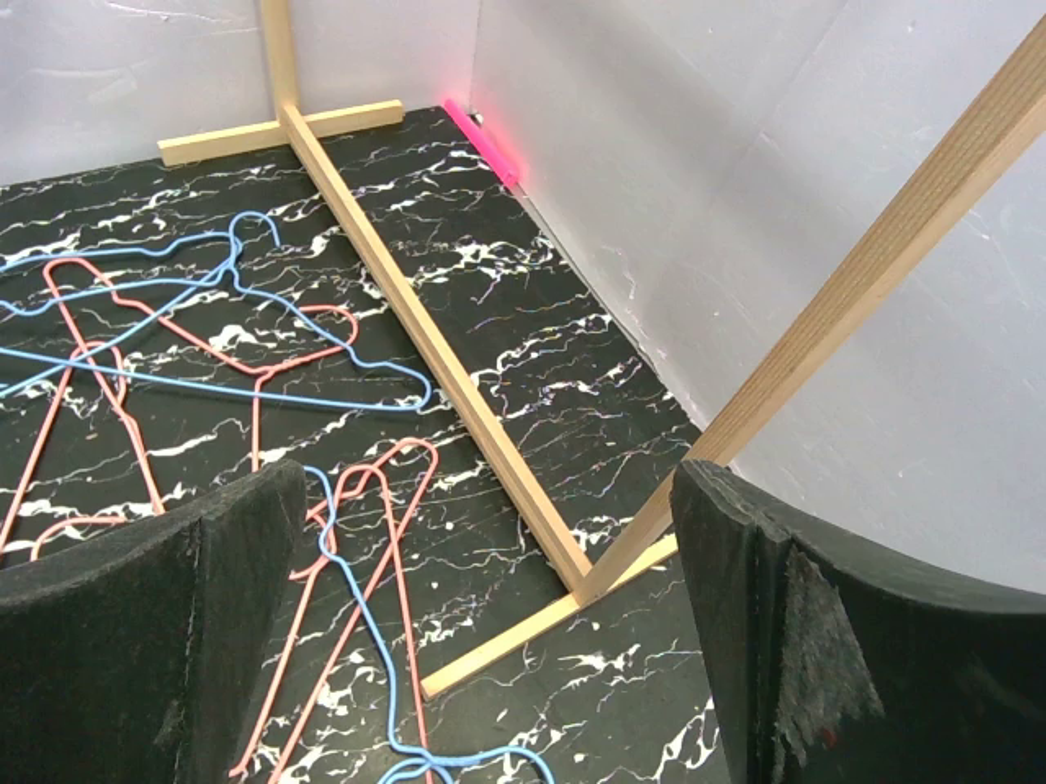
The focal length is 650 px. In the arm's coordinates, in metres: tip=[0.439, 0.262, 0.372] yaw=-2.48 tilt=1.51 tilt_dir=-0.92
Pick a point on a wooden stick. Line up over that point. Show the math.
Wooden stick: pixel (1004, 118)
Spot straight below the gripper: (408, 727)
Offset right in the picture ≈ 0.110 m
Offset up in the picture ≈ 0.064 m
Picture right, in the arm's axes = (cos(yaw), sin(yaw)) = (cos(-2.48), sin(-2.48)) = (-0.789, -0.614)
Picture up, in the arm's axes = (-sin(yaw), cos(yaw)) = (0.614, -0.789)
Move = offset right × picture right + offset up × picture up = 0.110 × (-0.789, -0.614) + 0.064 × (0.614, -0.789) = (-0.047, -0.118) m
New position = tip + move = (0.439, 0.262) + (-0.047, -0.118) = (0.392, 0.144) m
Length of the move = √((-0.047)² + (-0.118)²) = 0.127 m
Lined up already (within 0.02 m)? 0.127 ≥ 0.02, so no
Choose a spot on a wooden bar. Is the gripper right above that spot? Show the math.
Wooden bar: pixel (496, 445)
Spot straight below the gripper: (408, 727)
Offset right in the picture ≈ 0.050 m
Offset up in the picture ≈ 0.198 m
Picture right, in the arm's axes = (cos(yaw), sin(yaw)) = (cos(-2.48), sin(-2.48)) = (-0.789, -0.614)
Picture up, in the arm's axes = (-sin(yaw), cos(yaw)) = (0.614, -0.789)
Move = offset right × picture right + offset up × picture up = 0.050 × (-0.789, -0.614) + 0.198 × (0.614, -0.789) = (0.082, -0.187) m
New position = tip + move = (0.439, 0.262) + (0.082, -0.187) = (0.521, 0.075) m
Length of the move = √(0.082² + (-0.187)²) = 0.204 m
Lined up (within 0.02 m)? 0.204 ≥ 0.02, so no
